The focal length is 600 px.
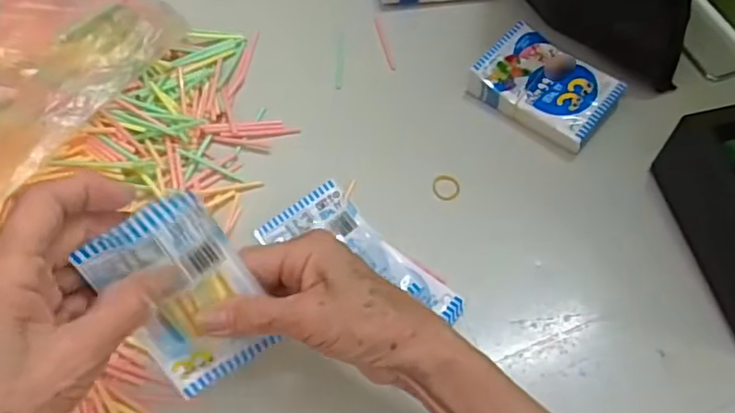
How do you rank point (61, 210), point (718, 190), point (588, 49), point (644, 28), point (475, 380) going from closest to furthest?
point (61, 210)
point (475, 380)
point (718, 190)
point (644, 28)
point (588, 49)

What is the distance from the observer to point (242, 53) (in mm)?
532

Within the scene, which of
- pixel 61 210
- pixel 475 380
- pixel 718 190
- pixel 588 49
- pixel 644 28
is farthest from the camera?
pixel 588 49

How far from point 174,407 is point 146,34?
0.920ft

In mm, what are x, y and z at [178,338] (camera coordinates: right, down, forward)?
(-99, 69, 327)

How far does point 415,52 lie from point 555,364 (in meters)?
0.28

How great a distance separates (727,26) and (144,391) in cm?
53.7

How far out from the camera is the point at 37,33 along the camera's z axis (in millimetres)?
471

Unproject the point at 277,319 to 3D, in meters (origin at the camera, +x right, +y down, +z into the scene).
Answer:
(-0.044, 0.056, 0.304)

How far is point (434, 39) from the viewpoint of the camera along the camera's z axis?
1.734ft

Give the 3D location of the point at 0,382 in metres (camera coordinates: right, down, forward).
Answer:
(-0.133, 0.064, 0.232)

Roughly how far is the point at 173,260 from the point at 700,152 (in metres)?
0.33

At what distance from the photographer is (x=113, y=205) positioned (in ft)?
0.95

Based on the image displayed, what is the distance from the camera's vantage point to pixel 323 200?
444 millimetres

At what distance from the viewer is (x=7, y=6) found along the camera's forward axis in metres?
0.47

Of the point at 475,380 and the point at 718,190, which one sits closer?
the point at 475,380

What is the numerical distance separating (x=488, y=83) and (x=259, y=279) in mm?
251

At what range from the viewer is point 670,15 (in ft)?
1.42

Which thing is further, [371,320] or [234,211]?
[234,211]

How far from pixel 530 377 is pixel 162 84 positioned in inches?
14.23

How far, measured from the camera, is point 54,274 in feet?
0.94

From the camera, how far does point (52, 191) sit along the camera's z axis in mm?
266

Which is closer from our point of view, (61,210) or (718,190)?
(61,210)
